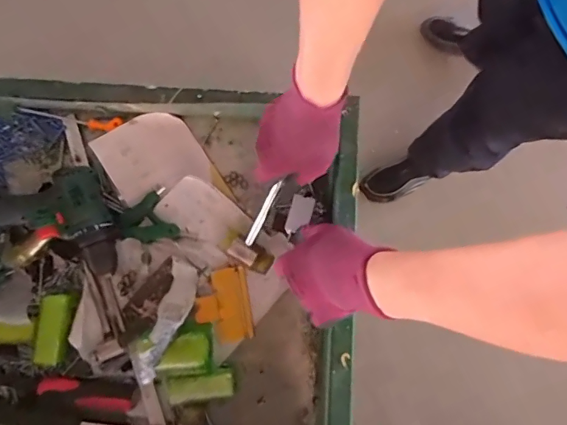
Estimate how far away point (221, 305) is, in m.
0.60
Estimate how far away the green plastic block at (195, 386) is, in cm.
57.6
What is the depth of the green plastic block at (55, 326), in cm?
58.9
